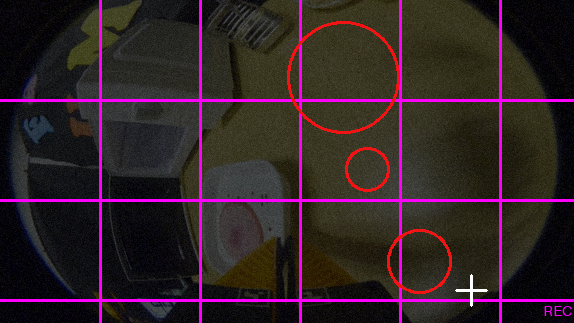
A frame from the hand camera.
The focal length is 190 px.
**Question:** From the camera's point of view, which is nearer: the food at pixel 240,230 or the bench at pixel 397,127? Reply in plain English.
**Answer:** Looks like the bench.

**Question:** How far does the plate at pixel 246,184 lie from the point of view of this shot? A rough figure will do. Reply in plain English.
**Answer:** It's 20 cm away.

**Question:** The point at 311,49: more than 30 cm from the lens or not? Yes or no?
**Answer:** No

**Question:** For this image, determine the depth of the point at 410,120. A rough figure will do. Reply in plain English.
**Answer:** 10 cm from the camera.

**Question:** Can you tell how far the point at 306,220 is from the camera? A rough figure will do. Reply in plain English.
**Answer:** The depth is 15 cm.

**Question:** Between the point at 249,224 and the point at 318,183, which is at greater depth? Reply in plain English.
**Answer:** It would be the point at 249,224.

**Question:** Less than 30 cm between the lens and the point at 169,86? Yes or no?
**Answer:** Yes

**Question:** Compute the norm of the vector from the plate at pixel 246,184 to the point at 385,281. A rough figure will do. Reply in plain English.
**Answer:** About 17 cm apart.

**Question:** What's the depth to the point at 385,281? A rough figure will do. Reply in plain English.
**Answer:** 9 cm from the camera.

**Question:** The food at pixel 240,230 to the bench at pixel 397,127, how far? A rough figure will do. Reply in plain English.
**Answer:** About 19 cm.

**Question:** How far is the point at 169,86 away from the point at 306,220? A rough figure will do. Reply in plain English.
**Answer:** Roughly 23 cm.

